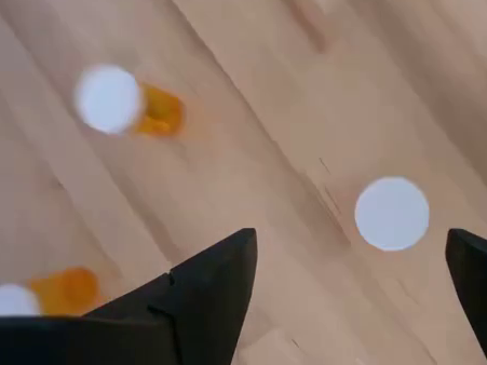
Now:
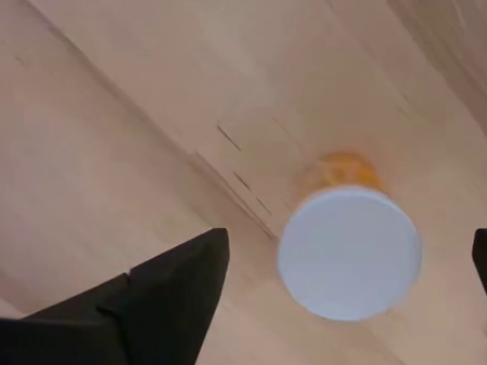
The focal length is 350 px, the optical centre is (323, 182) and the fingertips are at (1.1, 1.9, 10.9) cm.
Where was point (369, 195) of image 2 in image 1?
[404, 182]
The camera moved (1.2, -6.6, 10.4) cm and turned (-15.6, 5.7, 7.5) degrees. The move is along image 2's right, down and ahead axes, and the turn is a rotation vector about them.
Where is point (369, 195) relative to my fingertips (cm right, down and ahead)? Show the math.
Same point in image 1: (404, 182)
Lens distortion: small
Corrected for the turn = (404, 182) rotated by (15.6, -5.7, -7.5) degrees = (363, 77)
Disparity in y = 77 - 195 = -118 px
Pixels from centre = 77 - 182 = -105 px
Depth = (focal length · move down - pixels from centre · move ahead) / disparity = (350 · (-6.6) - (-105) · 10.4) / (-118) = (-2310 - (-1092)) / (-118) = -1218 / (-118) = 10.3 cm
Right of the camera = (x - centre x) · depth / focal length = (369 - 323) · 10.3 / 350 = 1.4 cm
Down from the camera = (y - centre y) · depth / focal length = (195 - 182) · 10.3 / 350 = 0.4 cm
From the fingertips = (right, down, depth) - fingertips = (1.4, 0.4, 10.3) - (1.1, 1.9, 10.9) = (0.3, -1.5, -0.6) cm
Between the fingers? maybe
